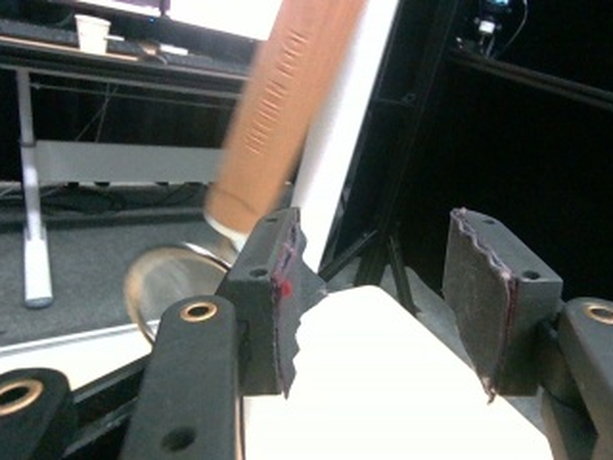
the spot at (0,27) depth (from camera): 105.7 centimeters
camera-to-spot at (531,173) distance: 112.8 centimeters
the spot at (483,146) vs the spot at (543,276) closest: the spot at (543,276)
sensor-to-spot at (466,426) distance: 47.4 centimeters
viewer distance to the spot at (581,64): 111.2 centimeters
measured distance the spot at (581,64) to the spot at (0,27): 152.1 centimeters
